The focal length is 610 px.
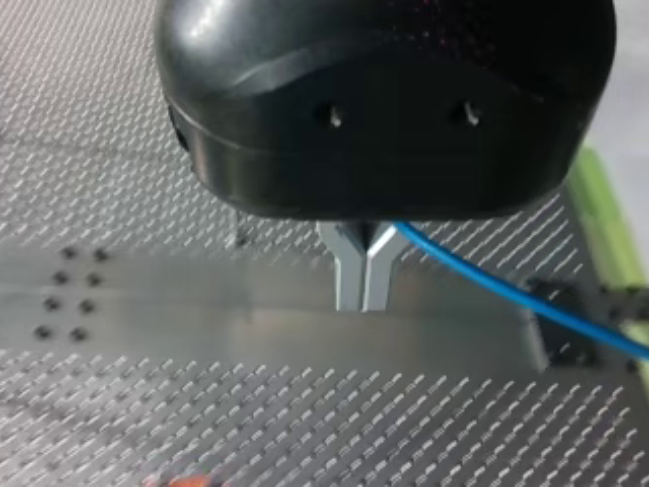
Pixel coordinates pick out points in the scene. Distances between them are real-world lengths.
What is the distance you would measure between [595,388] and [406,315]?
0.181 m

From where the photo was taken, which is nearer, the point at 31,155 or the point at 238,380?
the point at 238,380

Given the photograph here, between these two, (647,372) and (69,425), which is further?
(647,372)

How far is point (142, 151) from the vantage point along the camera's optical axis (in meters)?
0.694

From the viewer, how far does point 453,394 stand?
544 mm

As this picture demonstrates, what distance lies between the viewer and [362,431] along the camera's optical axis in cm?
51.2

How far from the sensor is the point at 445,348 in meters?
0.575

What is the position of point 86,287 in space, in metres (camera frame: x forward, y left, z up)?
(0.575, 0.224, -0.041)

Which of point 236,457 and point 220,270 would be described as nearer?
point 236,457

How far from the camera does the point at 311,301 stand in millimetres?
594

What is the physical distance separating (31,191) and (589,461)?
23.20 inches

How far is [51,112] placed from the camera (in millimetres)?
717

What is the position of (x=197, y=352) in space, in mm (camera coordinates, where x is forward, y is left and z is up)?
(545, 113, -97)

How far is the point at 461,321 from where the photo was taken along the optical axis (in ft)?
1.954

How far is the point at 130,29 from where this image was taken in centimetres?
83.6

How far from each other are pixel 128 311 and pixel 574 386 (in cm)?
41.4

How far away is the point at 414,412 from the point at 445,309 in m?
0.117
